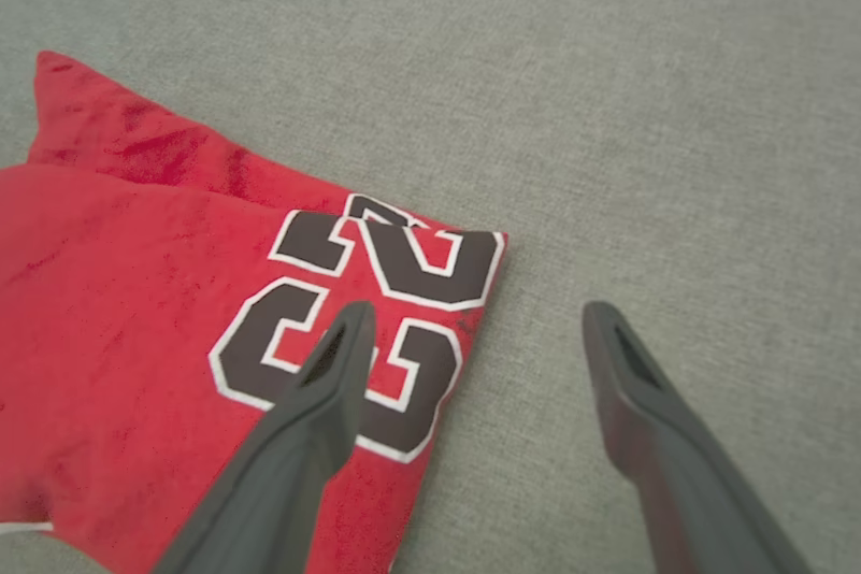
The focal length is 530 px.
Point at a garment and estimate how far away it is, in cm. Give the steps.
Position in the image: (131, 272)
Endpoints: (88, 554), (251, 152)
Size in pixels = √((251 − 88)² + (554 − 152)²) = 434 px
Actual size ≈ 15.6 cm
Depth = focal length × actual size / size in pixels = 530 × 15.6 / 434 = 19.1 cm
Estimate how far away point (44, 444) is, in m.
0.159
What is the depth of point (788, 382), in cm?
17.5
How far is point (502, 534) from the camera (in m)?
0.169
